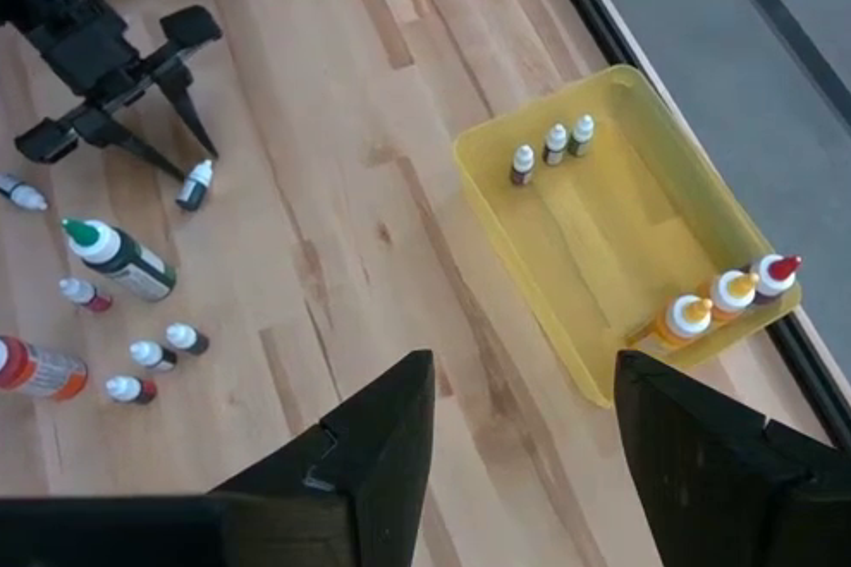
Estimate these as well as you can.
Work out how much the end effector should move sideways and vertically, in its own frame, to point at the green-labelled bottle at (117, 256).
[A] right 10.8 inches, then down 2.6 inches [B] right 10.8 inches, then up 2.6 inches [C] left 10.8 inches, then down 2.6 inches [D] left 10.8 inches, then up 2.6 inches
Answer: C
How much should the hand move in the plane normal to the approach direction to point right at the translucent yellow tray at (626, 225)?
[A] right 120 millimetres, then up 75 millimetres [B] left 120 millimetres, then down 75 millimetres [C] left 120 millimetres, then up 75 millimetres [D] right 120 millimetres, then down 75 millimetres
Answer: D
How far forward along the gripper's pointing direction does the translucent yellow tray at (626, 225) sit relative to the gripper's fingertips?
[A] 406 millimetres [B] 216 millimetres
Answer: A
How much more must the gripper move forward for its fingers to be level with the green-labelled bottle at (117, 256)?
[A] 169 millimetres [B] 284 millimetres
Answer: B
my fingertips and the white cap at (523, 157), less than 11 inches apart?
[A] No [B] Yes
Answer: A
